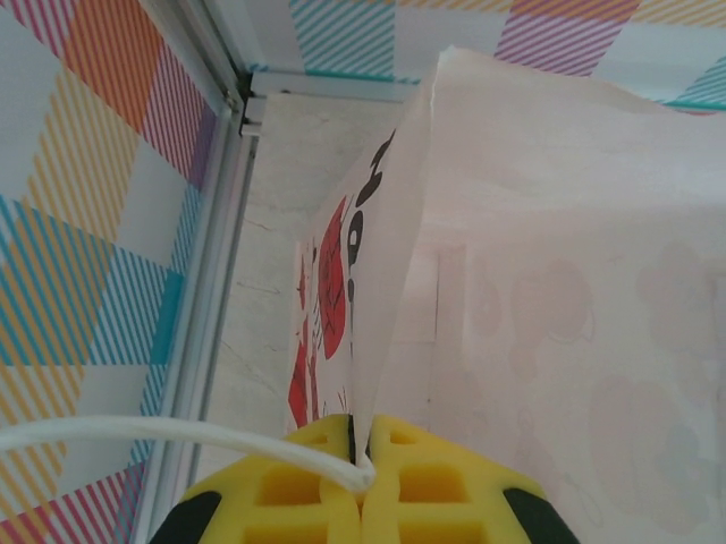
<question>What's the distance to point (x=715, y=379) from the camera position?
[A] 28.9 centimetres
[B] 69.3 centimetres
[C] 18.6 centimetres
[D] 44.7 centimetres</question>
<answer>A</answer>
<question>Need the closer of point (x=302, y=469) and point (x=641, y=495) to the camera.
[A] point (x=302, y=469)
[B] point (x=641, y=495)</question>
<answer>A</answer>
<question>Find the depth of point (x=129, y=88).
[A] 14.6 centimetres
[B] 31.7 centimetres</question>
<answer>B</answer>
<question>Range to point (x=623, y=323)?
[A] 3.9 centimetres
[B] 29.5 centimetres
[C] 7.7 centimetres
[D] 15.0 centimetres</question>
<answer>B</answer>
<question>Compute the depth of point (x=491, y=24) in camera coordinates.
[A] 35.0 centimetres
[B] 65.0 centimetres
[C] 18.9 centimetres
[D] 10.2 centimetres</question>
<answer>A</answer>
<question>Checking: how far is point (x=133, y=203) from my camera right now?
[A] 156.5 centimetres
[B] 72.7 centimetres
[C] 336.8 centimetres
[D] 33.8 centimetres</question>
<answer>D</answer>
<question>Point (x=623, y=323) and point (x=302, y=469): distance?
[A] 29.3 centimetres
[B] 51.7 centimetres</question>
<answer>A</answer>
